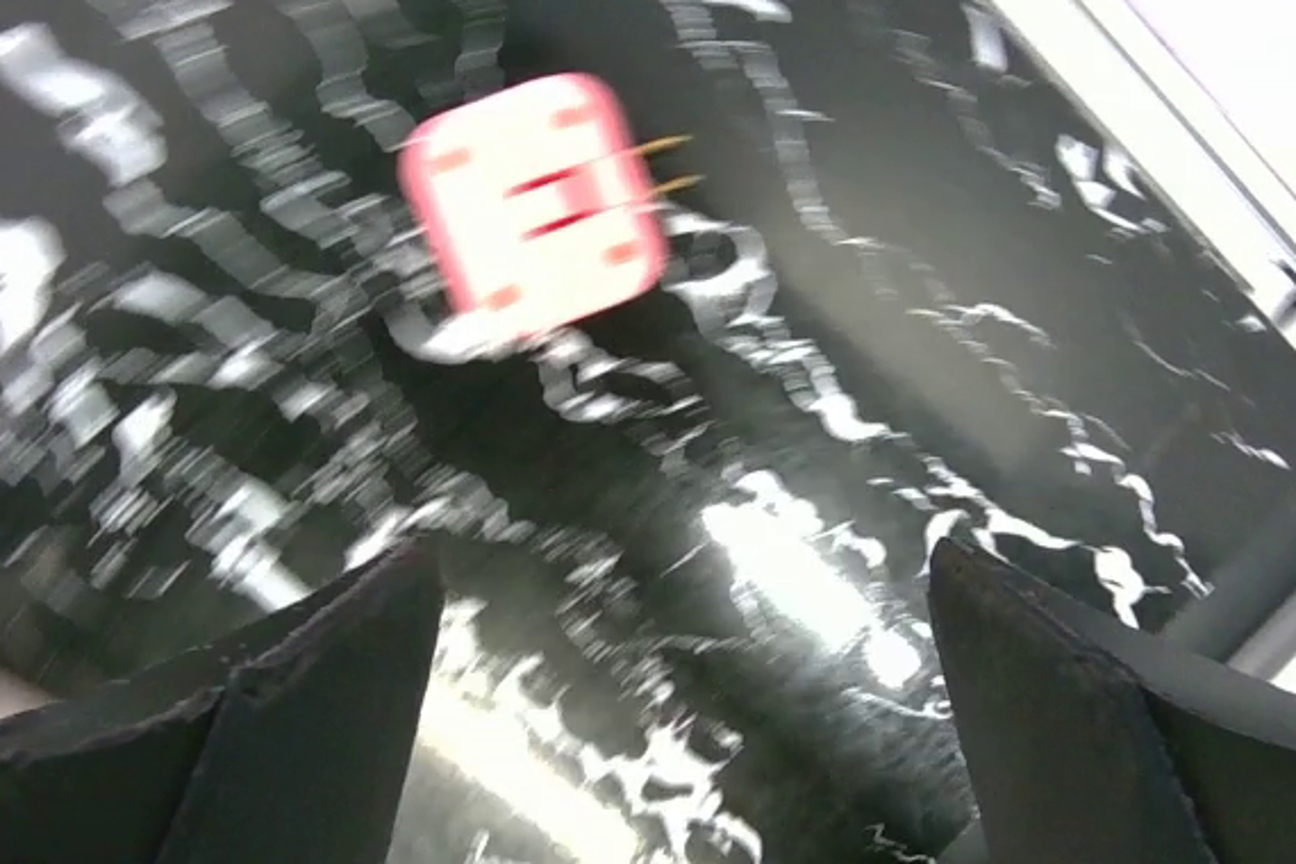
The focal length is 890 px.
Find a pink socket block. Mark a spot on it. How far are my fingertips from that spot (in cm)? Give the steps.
Where the fingertips would meet: pixel (682, 562), depth: about 14.9 cm
Pink socket block: pixel (526, 180), depth: about 24.9 cm
Forward = object depth - fingertip depth = 24.9 - 14.9 = 10.0 cm
Right of the fingertips: about -4.5 cm
Down from the fingertips: about -9.4 cm
Total distance = sqrt(forward^2 + right^2 + down^2) = sqrt(10.0^2 + (-4.5)^2 + (-9.4)^2) = 14.4 cm
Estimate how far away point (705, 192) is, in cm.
26.9
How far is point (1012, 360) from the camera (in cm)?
28.4
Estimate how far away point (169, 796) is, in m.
0.073
